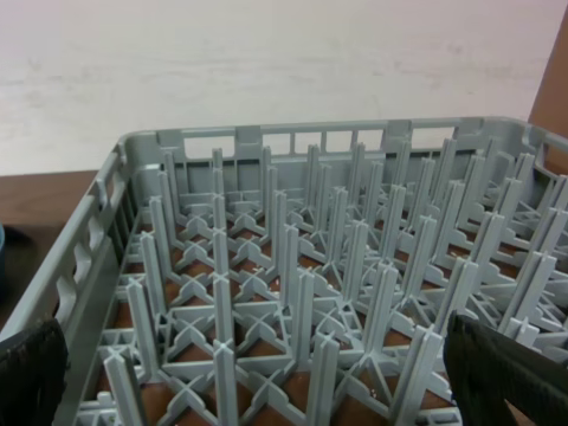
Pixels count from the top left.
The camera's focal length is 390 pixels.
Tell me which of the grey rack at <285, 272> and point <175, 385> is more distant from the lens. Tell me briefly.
The grey rack at <285, 272> is deeper.
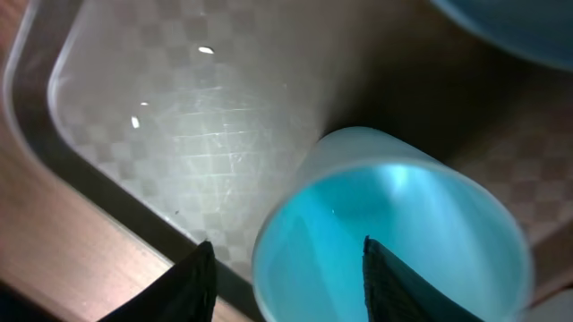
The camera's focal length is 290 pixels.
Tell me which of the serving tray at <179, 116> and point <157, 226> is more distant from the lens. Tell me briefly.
Point <157, 226> is deeper.
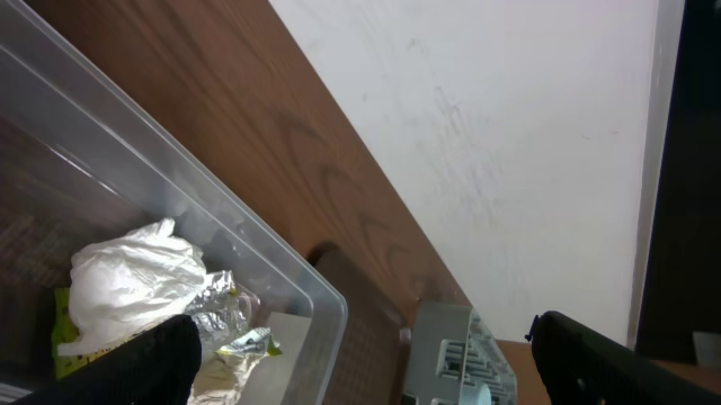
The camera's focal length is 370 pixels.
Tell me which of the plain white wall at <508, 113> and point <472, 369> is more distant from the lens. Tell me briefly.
Point <472, 369> is deeper.
